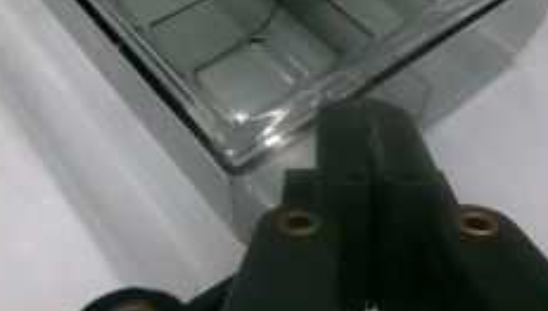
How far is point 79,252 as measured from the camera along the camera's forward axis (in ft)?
0.438

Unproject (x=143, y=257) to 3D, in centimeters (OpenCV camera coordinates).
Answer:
(-3.2, 2.5, 13.3)

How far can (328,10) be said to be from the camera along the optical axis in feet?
0.560

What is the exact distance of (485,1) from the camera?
4.64 inches

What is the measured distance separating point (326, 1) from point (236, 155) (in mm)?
100

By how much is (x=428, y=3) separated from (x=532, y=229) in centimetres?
8.8

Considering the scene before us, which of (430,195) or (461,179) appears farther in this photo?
(461,179)

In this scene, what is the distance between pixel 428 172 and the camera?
77 mm

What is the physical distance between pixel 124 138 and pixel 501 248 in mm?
115

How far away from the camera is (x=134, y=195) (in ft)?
0.467

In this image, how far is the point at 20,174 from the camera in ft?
0.478

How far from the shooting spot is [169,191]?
0.143 meters

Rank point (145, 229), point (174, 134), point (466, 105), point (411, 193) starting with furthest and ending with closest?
point (466, 105)
point (145, 229)
point (174, 134)
point (411, 193)

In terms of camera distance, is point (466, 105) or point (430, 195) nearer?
point (430, 195)

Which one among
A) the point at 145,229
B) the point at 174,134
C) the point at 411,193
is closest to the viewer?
the point at 411,193

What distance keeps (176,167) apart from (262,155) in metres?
0.068

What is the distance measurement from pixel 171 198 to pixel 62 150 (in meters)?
0.036

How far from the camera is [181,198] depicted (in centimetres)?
14.2

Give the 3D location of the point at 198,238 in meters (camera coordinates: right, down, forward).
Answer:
(-0.019, 0.021, 0.135)

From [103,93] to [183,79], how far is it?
6.7 cm

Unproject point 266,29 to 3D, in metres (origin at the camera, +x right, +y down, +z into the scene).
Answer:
(-0.002, -0.042, 0.172)

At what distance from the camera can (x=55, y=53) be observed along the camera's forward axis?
17.0 centimetres

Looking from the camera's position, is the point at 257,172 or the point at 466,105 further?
the point at 466,105
